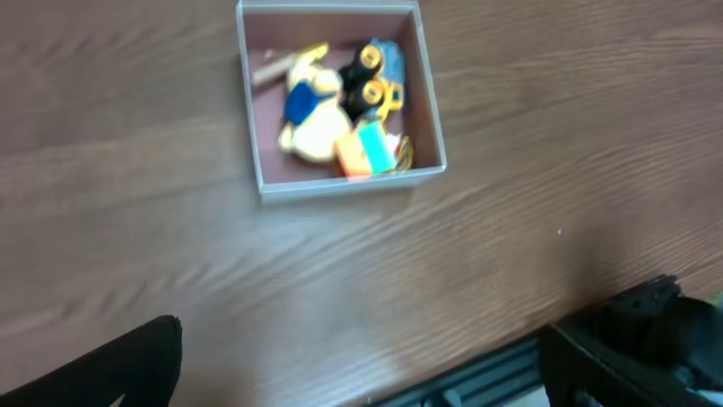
tool tip to the container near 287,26 along axis (inches): 14.8
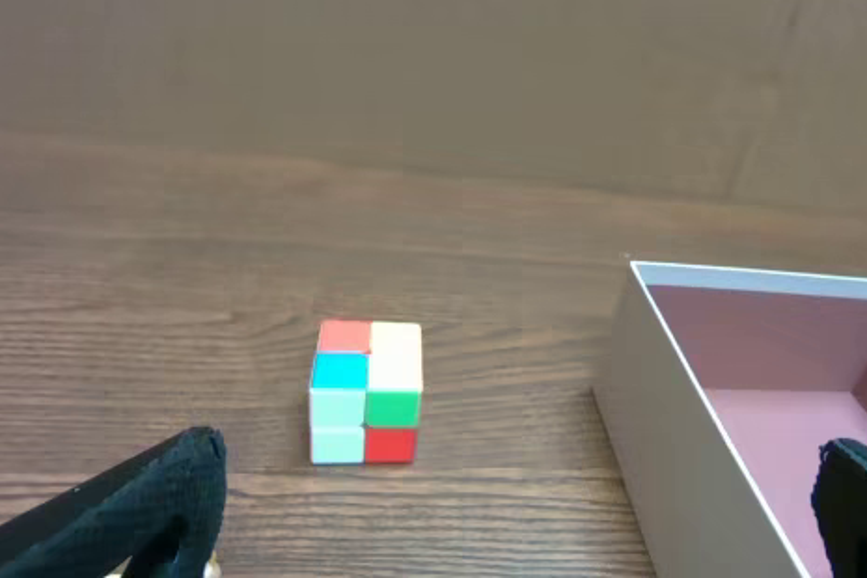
tool tip to the cube near 366,370 along axis (inches): 6.1
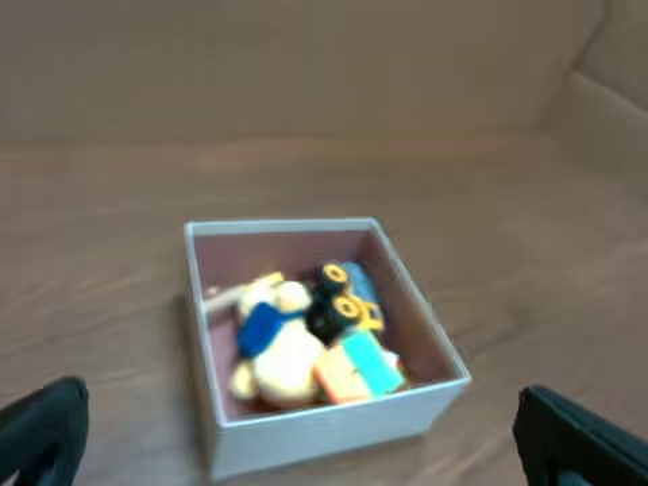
tool tip to the container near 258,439 along axis (inches): 5.3
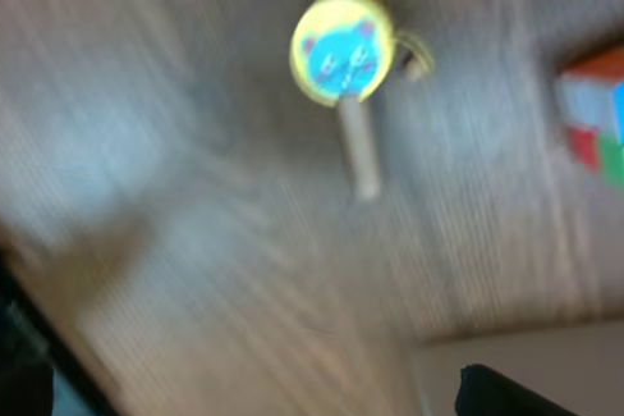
tool tip to the cube near 613,85 along axis (inches): 4.0
